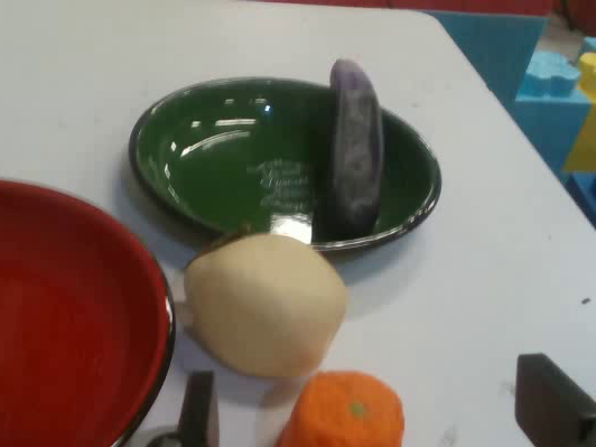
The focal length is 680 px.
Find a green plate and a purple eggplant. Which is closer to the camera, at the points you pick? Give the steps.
Green plate: pixel (215, 152), depth: about 52.9 cm
Purple eggplant: pixel (356, 146), depth: about 47.1 cm
Compare the depths: 47.1 < 52.9
Closer: purple eggplant
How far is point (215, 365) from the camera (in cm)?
37.4
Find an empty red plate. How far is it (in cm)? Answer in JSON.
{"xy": [2, 324], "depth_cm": 37.6}
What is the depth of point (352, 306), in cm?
42.3
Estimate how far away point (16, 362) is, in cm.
35.8
